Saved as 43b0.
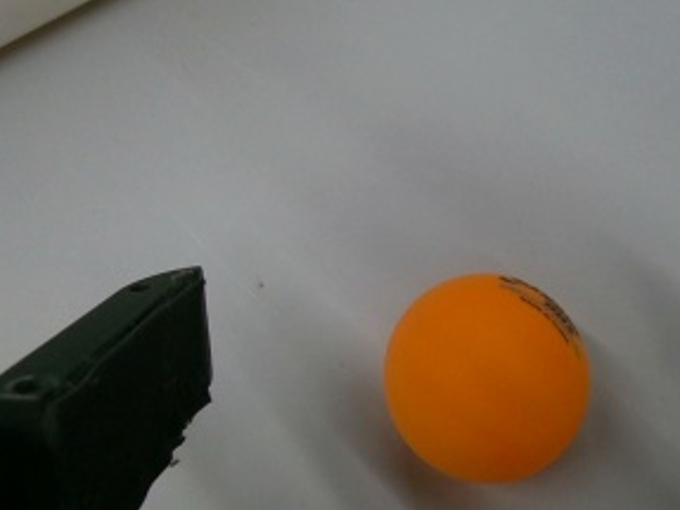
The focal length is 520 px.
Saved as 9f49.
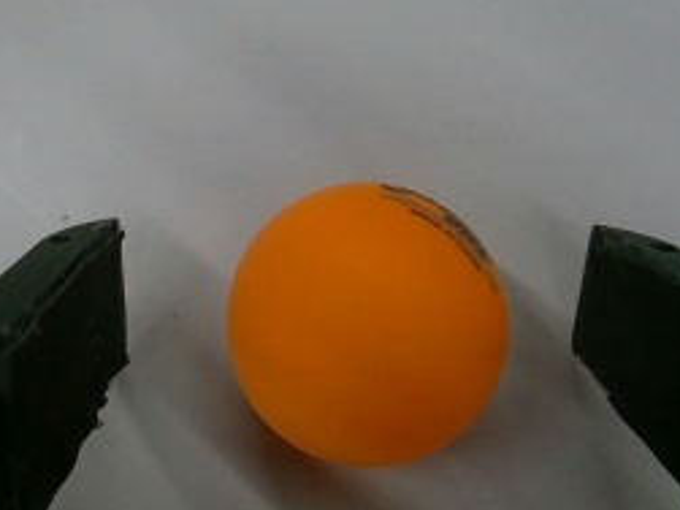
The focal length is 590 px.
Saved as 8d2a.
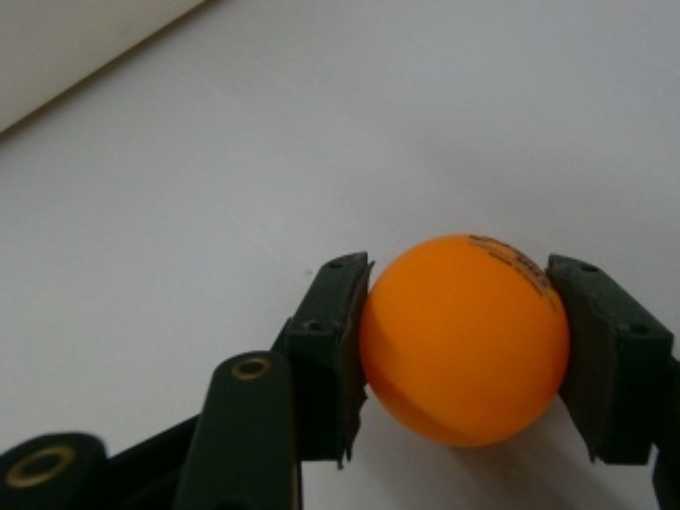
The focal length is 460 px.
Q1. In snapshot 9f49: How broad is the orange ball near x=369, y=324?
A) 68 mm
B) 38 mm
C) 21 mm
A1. B)

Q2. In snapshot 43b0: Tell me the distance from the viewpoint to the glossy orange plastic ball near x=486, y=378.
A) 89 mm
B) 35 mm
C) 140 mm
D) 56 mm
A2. A)

